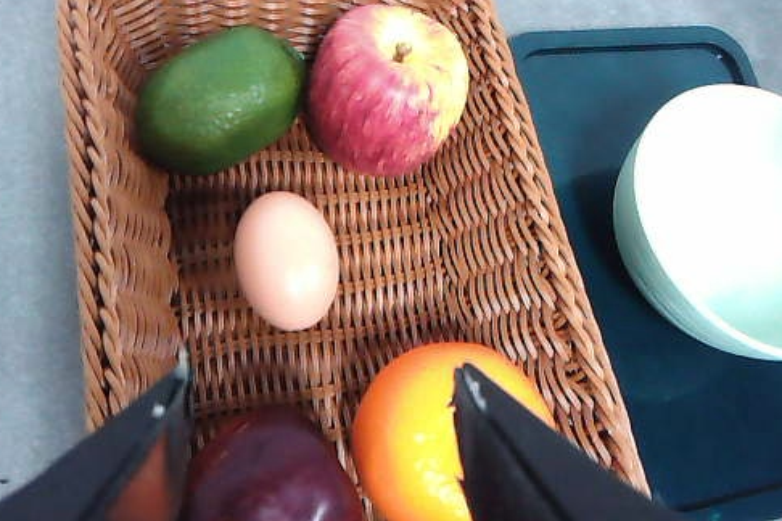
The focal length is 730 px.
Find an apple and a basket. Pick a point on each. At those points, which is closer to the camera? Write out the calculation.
Apple: at (386, 94), depth ≈ 30.1 cm
Basket: at (456, 253), depth ≈ 34.8 cm
Compare the depths: 30.1 < 34.8
Answer: apple
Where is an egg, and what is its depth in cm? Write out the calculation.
Pixel: (287, 254)
Edges: (276, 191), (296, 330)
Span in the image = √((296 - 276)² + (330 - 191)²) = 140 px
True span ≈ 5.9 cm
Distance = focal length × true span / span in the image = 730 × 5.9 / 140 = 30.8 cm
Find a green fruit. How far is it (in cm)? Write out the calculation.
Pixel: (222, 100)
Edges: (141, 147), (299, 53)
Span in the image = √((299 - 141)² + (147 - 53)²) = 184 px
True span ≈ 8.2 cm
Distance = focal length × true span / span in the image = 730 × 8.2 / 184 = 32.5 cm
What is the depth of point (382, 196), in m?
0.360
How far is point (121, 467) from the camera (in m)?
0.092
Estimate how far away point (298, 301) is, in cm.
29.4
